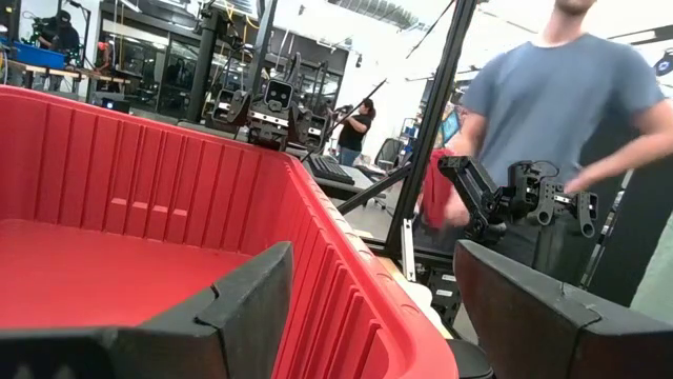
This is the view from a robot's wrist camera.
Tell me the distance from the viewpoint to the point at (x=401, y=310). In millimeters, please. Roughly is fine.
147

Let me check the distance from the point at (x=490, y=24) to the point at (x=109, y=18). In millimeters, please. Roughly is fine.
4927

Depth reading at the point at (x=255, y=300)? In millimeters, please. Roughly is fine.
73

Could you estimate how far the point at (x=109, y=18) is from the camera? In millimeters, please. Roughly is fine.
4493

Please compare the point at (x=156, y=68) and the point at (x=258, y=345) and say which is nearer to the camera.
point at (x=258, y=345)

